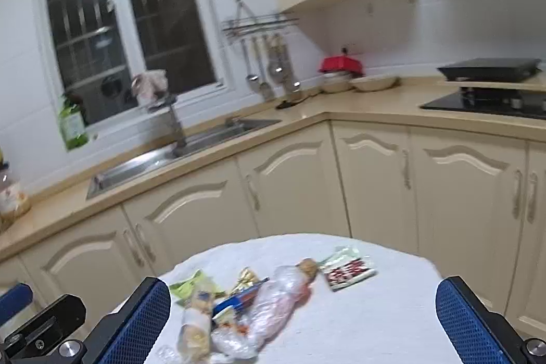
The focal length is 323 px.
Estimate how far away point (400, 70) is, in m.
1.542
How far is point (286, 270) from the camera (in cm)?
43.8
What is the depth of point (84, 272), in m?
0.863
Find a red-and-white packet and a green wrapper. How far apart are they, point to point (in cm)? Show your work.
Red-and-white packet: pixel (349, 269), depth ≈ 45.5 cm
Green wrapper: pixel (187, 287), depth ≈ 47.1 cm
Difference across the image ≈ 25.4 cm
Depth difference = 47.1 − 45.5 = 1.6 cm
Total distance = √(difference across the image² + depth difference²) = √(25.4² + 1.6²) = 25.5 cm
